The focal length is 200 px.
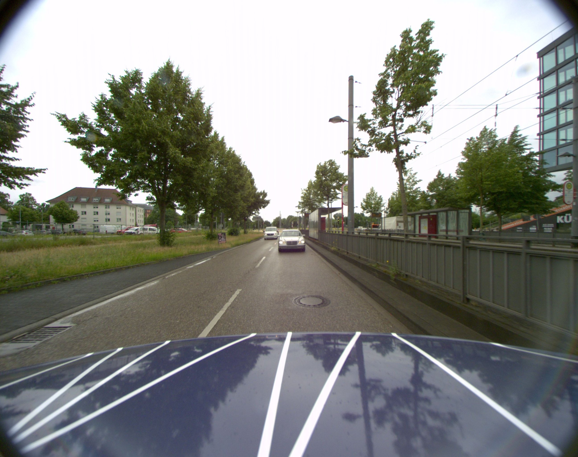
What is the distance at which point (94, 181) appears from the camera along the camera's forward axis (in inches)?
474

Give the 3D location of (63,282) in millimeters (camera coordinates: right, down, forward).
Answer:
(-6662, 1530, 5969)

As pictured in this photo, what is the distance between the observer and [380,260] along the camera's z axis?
5.43 metres

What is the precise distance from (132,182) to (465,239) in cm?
2431

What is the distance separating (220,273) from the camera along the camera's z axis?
7765mm

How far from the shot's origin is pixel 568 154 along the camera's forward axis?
10.1 metres

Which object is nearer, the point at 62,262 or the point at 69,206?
the point at 62,262

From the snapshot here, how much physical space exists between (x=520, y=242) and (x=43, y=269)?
78.0 ft

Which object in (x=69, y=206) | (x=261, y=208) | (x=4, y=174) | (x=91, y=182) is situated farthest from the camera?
(x=69, y=206)

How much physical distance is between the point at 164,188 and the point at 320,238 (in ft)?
39.2

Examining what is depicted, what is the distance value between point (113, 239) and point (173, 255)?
16534 millimetres

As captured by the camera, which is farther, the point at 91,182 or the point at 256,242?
the point at 256,242

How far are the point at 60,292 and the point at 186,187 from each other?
38.3ft

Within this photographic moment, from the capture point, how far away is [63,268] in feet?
22.8

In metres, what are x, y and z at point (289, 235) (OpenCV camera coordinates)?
(-0.07, 0.36, 16.07)

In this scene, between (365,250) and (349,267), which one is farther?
(349,267)

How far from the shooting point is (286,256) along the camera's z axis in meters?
11.7

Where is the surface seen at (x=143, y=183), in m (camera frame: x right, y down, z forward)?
(-10.99, -3.49, 15.21)

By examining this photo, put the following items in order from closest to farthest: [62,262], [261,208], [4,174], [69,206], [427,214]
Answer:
[4,174] < [62,262] < [427,214] < [261,208] < [69,206]

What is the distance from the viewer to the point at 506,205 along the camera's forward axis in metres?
23.7

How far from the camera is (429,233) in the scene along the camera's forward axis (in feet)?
69.2

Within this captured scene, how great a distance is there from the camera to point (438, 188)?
33.3m

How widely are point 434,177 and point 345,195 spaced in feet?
112
